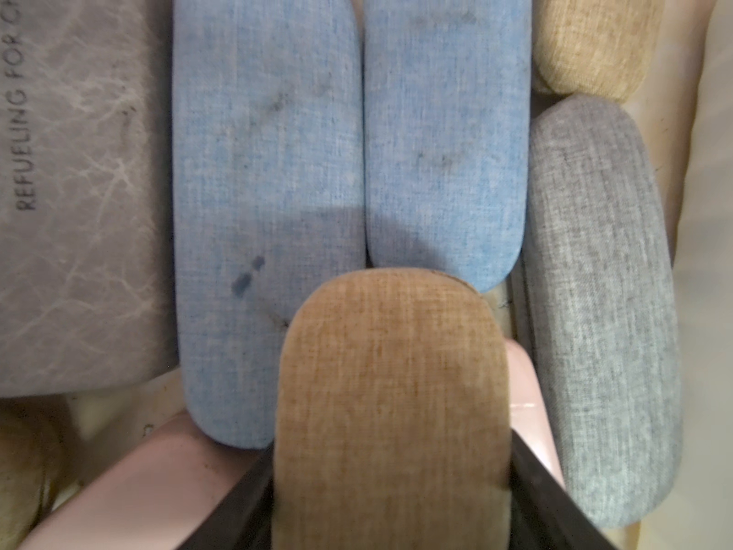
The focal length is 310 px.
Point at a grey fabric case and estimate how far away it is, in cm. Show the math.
Pixel: (605, 309)
Endpoints: (571, 97), (620, 526)
Span in pixels = √((620 - 571)² + (526 - 97)²) = 432 px
Actual span ≈ 15.8 cm
Depth = focal length × actual span / span in pixels = 310 × 15.8 / 432 = 11.3 cm
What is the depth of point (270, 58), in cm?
9.4
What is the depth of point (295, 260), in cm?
9.7
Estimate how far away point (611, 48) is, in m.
0.115
